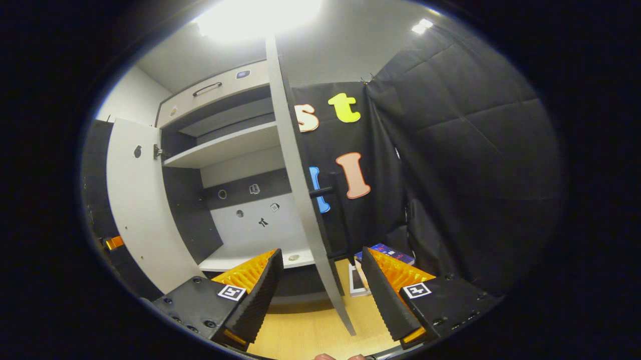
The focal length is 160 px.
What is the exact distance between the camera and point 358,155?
3.354 feet

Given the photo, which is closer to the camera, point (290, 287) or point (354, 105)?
point (290, 287)

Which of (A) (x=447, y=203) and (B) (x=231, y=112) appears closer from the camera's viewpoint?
(B) (x=231, y=112)

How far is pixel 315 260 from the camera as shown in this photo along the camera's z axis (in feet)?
0.518

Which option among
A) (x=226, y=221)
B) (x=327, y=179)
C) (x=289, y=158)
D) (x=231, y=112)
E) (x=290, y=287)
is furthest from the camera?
(x=327, y=179)

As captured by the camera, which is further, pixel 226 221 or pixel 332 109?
pixel 332 109

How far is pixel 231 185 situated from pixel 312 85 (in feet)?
3.211

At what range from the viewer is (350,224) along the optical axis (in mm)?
1003

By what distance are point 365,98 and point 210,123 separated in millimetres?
1074

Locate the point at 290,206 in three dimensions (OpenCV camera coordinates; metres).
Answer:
(-0.132, 0.110, 0.670)

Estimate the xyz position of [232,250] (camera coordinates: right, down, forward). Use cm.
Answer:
(-39.4, 33.3, 57.2)

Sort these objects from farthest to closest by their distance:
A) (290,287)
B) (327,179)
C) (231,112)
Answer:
(327,179), (290,287), (231,112)

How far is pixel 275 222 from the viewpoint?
0.664m

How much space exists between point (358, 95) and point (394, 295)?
131.6cm

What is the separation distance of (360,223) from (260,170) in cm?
73.4

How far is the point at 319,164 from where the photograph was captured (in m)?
0.970

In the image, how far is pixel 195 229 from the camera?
18.87 inches

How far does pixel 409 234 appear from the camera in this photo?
37.69 inches

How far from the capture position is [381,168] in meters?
1.036

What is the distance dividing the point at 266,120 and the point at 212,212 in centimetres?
54.3

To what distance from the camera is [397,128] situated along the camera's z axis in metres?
0.891

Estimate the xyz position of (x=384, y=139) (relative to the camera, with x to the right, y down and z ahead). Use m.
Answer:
(0.440, -0.350, 1.015)

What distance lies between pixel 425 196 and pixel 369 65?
125.8 cm
